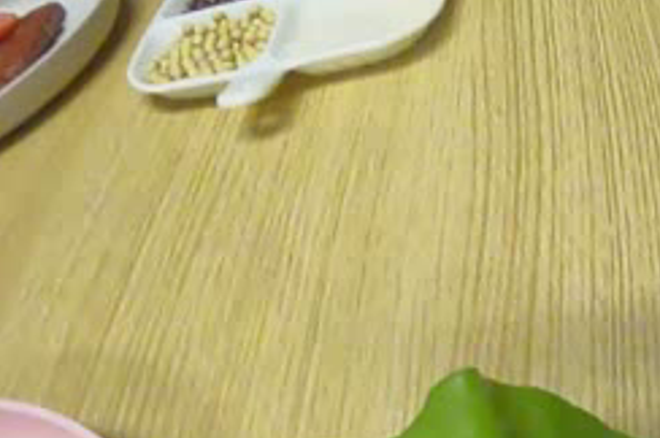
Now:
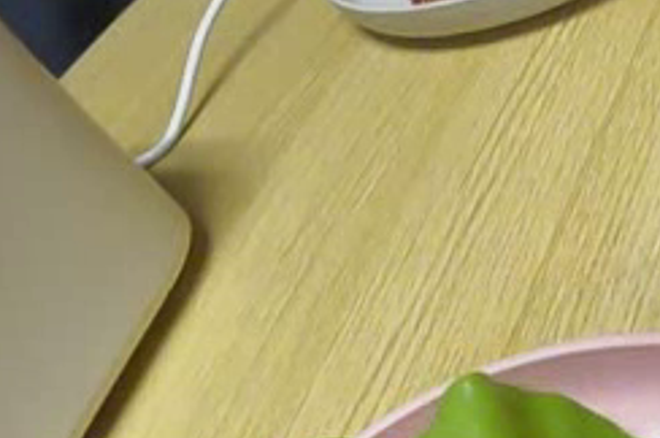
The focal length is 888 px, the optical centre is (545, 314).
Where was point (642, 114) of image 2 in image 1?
[23, 229]
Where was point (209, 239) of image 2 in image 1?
out of view
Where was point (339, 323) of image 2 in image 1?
out of view
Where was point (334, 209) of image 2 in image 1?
out of view
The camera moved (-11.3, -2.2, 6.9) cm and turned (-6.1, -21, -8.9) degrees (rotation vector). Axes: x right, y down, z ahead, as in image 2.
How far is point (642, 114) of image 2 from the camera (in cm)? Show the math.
Match in image 1: (23, 229)
Lens distortion: too large to triangulate
Estimated depth: about 31.1 cm
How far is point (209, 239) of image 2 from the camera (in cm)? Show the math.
Match in image 1: out of view, so can't triangulate
Estimated depth: about 36.3 cm
